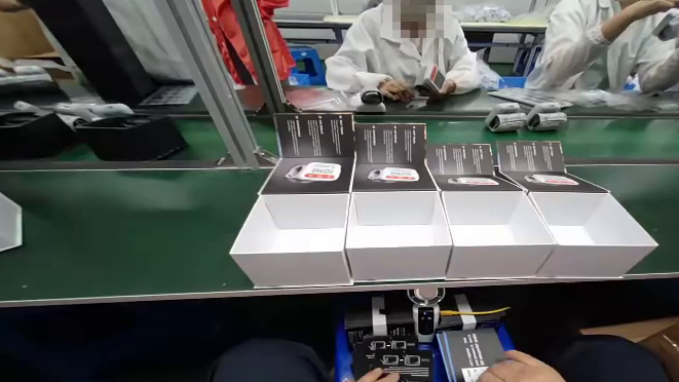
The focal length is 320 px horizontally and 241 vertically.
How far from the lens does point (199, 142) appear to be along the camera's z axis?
115.6cm

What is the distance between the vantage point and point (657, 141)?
137.3 centimetres

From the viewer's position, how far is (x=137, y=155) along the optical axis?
2.535 ft

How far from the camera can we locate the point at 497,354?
365 millimetres

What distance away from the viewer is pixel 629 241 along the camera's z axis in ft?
0.965

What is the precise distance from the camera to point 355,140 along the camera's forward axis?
1.821ft

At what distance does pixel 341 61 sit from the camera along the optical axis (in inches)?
49.78

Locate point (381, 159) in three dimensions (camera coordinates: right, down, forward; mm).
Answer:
(72, -65, 546)

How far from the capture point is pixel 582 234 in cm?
31.4

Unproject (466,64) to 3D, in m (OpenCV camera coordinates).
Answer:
(0.455, -0.577, 1.184)

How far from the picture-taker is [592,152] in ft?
4.535

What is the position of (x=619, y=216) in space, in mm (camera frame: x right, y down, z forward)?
(343, 37, 334)
